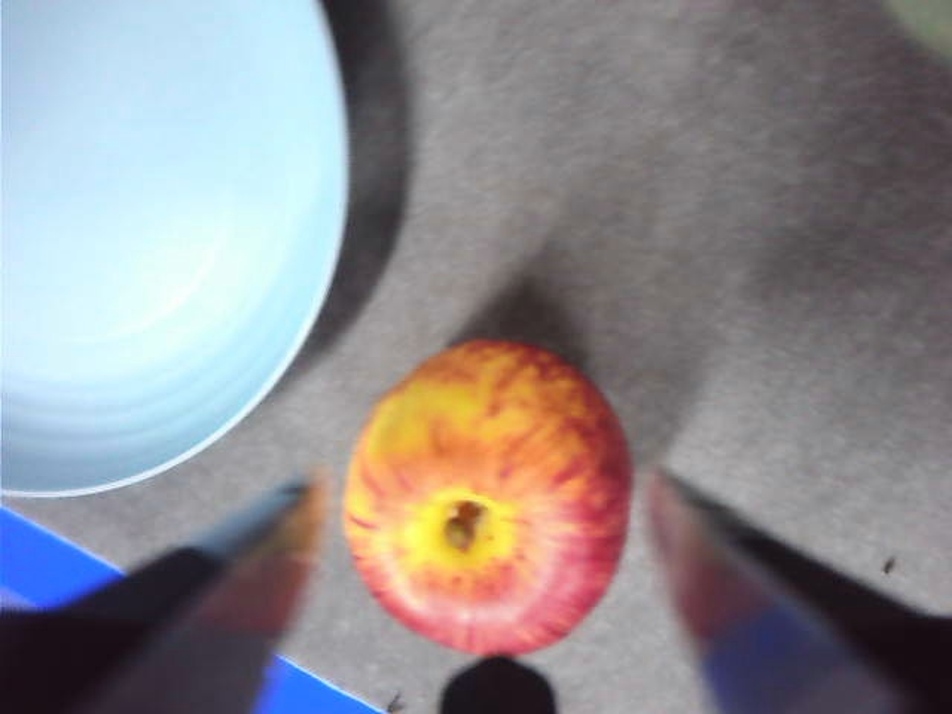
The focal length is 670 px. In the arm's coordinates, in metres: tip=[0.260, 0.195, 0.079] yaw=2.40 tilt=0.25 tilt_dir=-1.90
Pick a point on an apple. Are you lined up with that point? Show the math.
Apple: pixel (490, 496)
Spot straight below the gripper: (487, 484)
Error right in the picture: about 0.001 m
Error up in the picture: about -0.002 m
Picture right, in the arm's axes = (cos(yaw), sin(yaw)) = (cos(2.40), sin(2.40)) = (-0.737, 0.675)
Picture up, in the arm's axes = (-sin(yaw), cos(yaw)) = (-0.675, -0.737)
Move = error right * picture right + error up * picture up = 0.001 * (-0.737, 0.675) + (-0.002) * (-0.675, -0.737) = (0.001, 0.002) m
Target = tip + move = (0.260, 0.195) + (0.001, 0.002) = (0.261, 0.197) m
Distance to move = sqrt(0.001^2 + 0.002^2) = 0.002 m
Lined up (within 0.02 m)? 0.002 < 0.02, so yes
